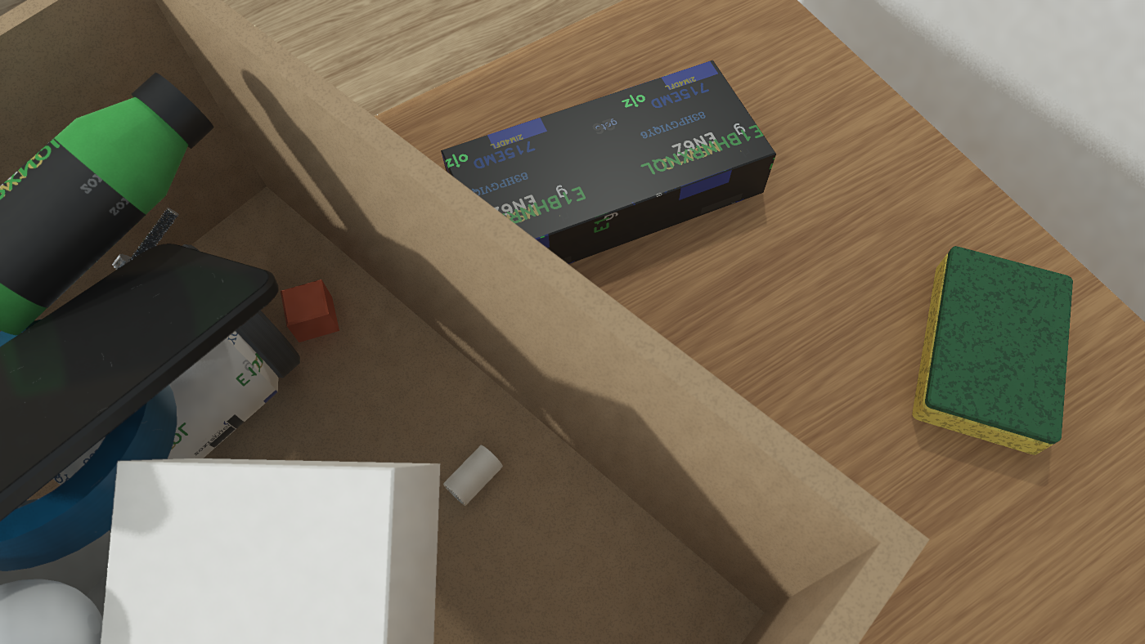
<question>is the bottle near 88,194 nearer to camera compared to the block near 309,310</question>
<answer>yes</answer>
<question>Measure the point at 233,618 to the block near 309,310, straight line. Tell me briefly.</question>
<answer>Measured in 3D, the distance from the point at 233,618 to the block near 309,310 is 206 millimetres.</answer>
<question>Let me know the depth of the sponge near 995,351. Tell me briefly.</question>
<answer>The camera sees the sponge near 995,351 at a depth of 414 millimetres.</answer>
